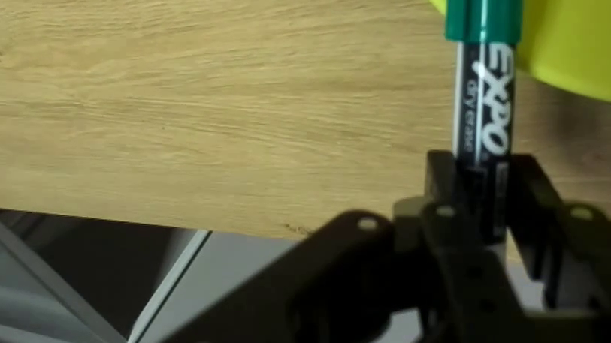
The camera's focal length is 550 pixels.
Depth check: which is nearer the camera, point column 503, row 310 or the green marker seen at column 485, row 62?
point column 503, row 310
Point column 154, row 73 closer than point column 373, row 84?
no
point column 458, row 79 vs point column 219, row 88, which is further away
point column 219, row 88
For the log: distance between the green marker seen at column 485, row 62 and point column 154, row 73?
approx. 0.272 m
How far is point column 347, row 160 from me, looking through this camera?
approx. 0.351 m
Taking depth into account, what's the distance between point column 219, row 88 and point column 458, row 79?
approx. 0.228 m
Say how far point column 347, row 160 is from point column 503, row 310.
approx. 0.267 m
